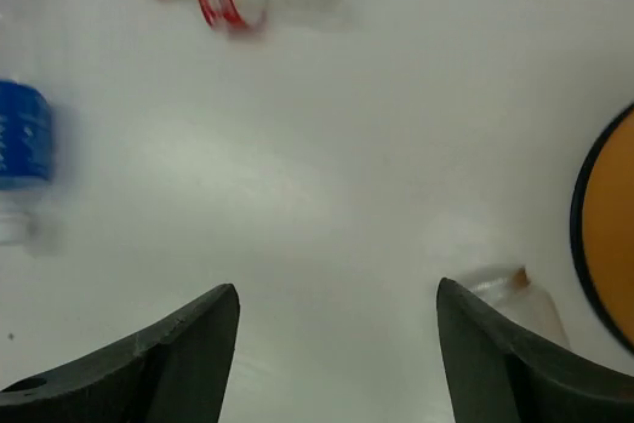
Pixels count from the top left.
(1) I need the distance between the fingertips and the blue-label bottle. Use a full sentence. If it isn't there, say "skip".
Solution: The Euclidean distance from the gripper fingertips to the blue-label bottle is 31.9 centimetres.
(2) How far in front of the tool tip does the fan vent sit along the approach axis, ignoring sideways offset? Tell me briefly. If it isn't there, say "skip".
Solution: skip
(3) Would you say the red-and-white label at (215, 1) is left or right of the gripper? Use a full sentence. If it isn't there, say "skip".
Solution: Relative to my fingers, the red-and-white label at (215, 1) is on my left.
